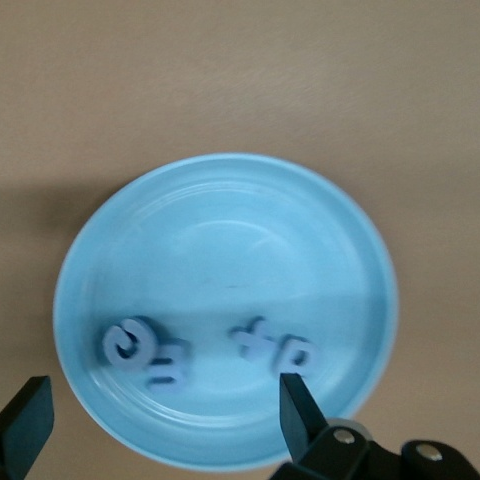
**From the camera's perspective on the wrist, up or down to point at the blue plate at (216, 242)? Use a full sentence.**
In this camera frame, the fingers aim at the blue plate once they move up.

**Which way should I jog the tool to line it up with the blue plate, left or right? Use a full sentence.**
The lateral correction needed for the blue plate is to the right.

